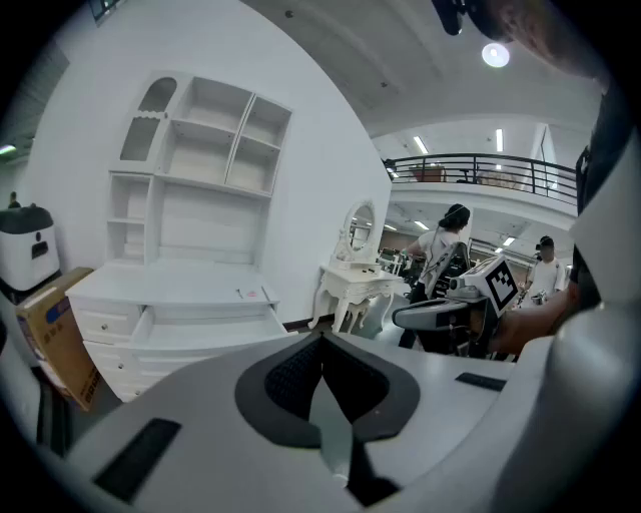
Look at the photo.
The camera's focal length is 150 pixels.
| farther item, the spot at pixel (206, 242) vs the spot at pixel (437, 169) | spot at pixel (437, 169) |
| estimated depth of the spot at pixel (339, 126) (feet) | 4.1 |
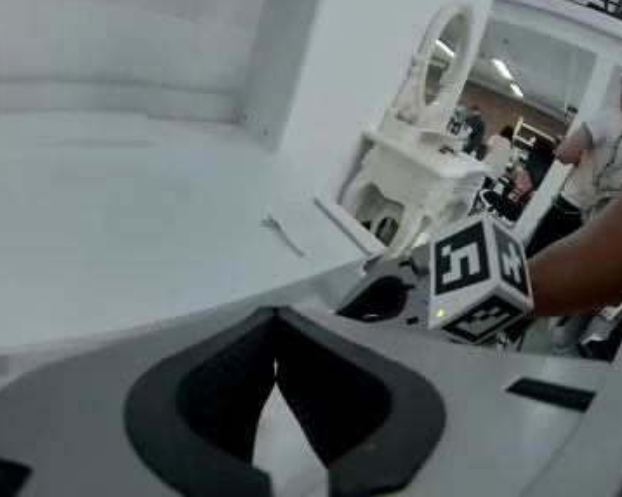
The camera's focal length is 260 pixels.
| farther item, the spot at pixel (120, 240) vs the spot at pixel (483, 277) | spot at pixel (120, 240) |
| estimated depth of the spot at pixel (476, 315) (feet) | 0.6 |
